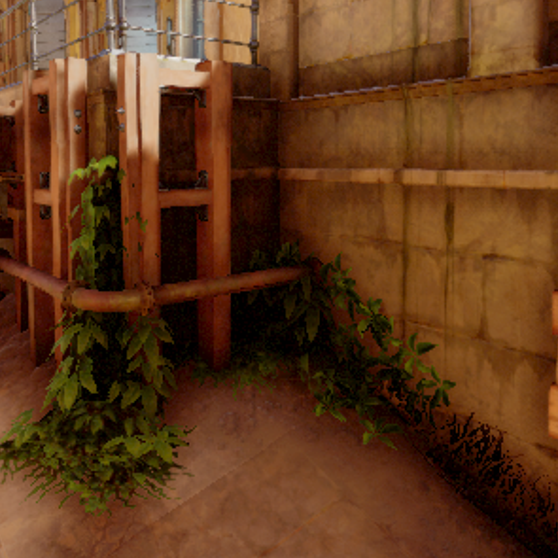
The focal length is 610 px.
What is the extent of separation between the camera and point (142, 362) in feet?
16.1

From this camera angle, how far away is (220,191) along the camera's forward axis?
202 inches

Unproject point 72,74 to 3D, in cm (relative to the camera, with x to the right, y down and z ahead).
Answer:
(-169, -167, 460)

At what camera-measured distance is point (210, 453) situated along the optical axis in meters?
4.77

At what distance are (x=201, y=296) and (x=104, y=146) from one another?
146 centimetres

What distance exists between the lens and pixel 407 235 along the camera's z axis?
16.4 feet

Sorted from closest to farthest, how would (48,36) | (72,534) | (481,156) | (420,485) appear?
1. (72,534)
2. (481,156)
3. (420,485)
4. (48,36)

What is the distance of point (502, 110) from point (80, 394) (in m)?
3.75

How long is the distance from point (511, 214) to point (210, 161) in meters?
2.34

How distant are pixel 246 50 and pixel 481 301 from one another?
7.01 meters

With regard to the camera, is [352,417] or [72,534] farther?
[352,417]

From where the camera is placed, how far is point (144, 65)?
4.45 metres

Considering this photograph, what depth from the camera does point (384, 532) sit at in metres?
4.33

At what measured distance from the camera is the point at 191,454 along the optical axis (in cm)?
475

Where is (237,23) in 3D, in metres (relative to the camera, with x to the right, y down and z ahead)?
(-0.72, -4.40, 9.83)

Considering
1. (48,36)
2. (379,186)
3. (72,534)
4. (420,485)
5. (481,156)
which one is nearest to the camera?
(72,534)

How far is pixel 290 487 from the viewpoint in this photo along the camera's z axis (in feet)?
14.9

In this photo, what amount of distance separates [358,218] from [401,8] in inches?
69.9

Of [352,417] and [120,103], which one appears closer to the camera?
[120,103]

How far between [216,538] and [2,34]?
1816cm

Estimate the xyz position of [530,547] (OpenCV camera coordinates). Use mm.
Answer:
(1530, 1623, 4280)

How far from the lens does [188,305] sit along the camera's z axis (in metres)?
5.54
